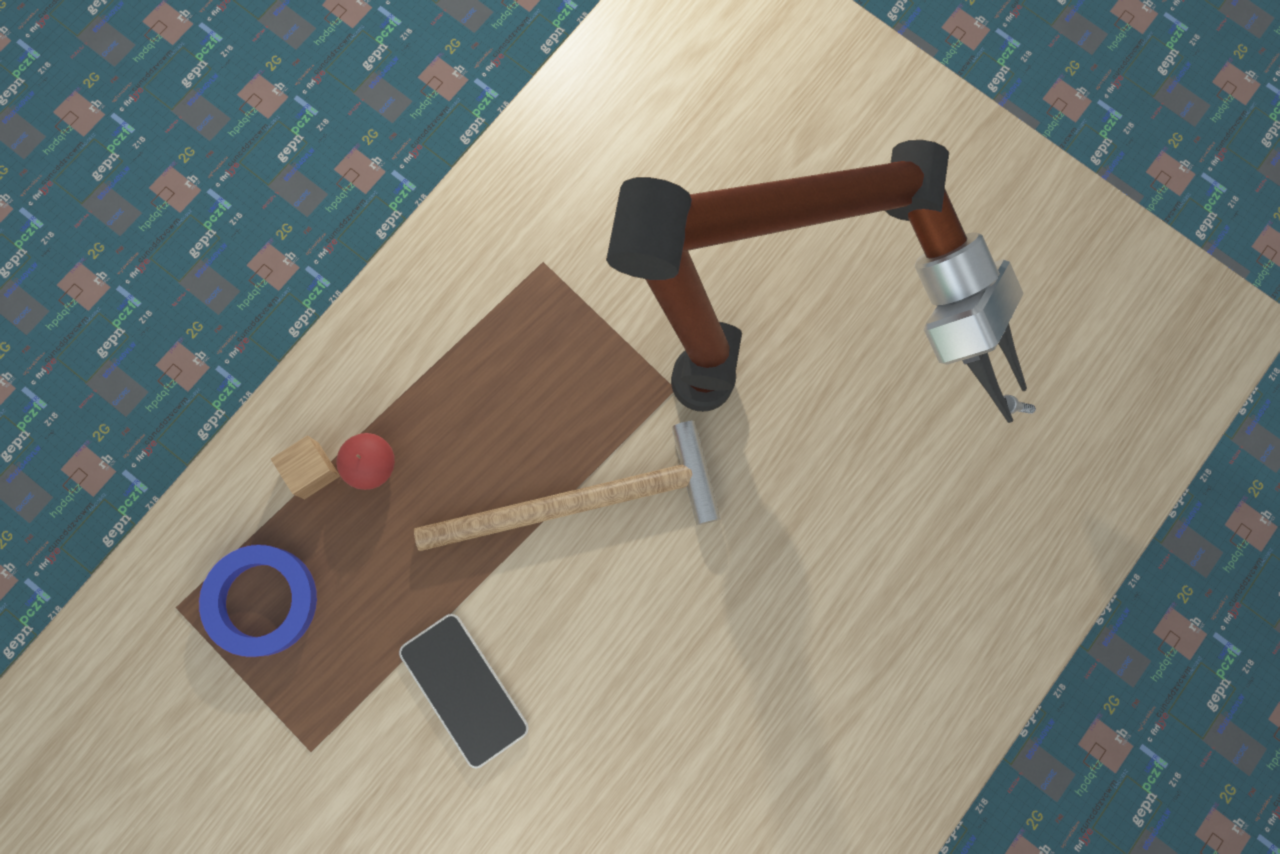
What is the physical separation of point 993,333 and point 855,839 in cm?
53.8

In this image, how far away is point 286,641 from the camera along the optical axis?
1.099m

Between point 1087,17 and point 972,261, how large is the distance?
4.380ft

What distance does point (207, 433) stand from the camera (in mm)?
1827

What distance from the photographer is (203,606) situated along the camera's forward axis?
3.618 ft

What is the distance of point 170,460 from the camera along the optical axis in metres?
1.817

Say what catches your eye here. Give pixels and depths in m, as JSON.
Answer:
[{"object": "bolt", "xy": [1018, 406], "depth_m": 1.029}]

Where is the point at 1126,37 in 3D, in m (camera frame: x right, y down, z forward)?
(0.922, -0.738, 2.023)

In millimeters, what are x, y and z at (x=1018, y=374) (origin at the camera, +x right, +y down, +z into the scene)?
(380, -53, 1072)

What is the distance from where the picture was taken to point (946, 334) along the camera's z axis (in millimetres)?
980

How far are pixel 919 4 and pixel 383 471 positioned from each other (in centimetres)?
147.6

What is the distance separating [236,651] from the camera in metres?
1.095

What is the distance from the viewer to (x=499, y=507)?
45.49 inches

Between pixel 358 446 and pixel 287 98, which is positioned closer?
pixel 358 446

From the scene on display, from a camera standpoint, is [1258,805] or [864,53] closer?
[864,53]

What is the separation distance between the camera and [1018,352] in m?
1.208

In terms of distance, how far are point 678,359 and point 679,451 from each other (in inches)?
3.93
